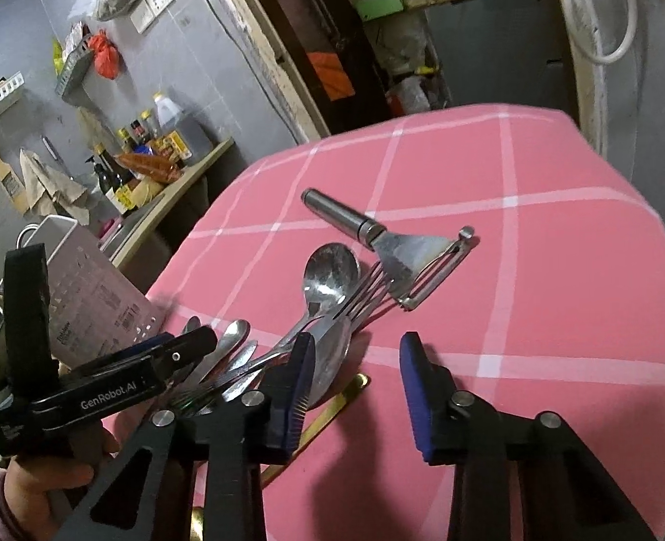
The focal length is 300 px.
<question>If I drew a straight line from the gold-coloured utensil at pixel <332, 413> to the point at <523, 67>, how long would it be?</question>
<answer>about 1.071 metres</answer>
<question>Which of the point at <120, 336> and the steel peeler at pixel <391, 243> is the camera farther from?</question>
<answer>the point at <120, 336></answer>
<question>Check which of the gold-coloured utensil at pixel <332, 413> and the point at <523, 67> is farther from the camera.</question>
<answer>the point at <523, 67></answer>
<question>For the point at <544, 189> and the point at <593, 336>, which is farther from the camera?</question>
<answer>the point at <544, 189></answer>
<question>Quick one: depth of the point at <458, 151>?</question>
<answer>about 0.206 metres</answer>
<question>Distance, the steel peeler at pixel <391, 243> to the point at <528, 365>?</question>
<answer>about 0.111 metres</answer>
